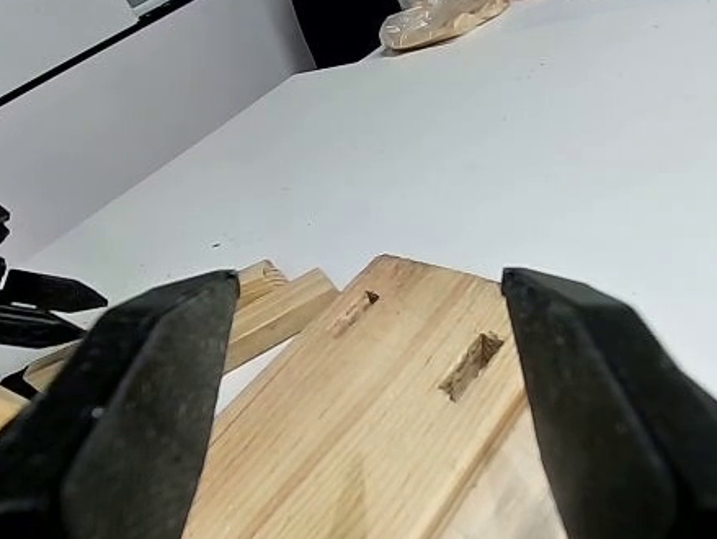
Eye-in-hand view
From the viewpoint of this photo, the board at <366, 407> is 21 centimetres away.
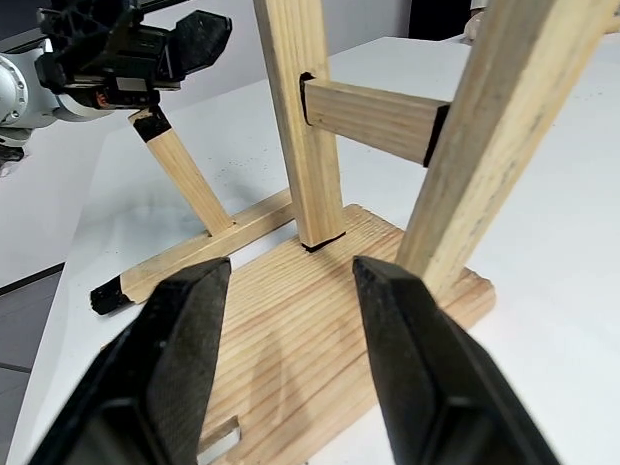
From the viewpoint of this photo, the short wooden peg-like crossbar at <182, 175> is 24 centimetres away.
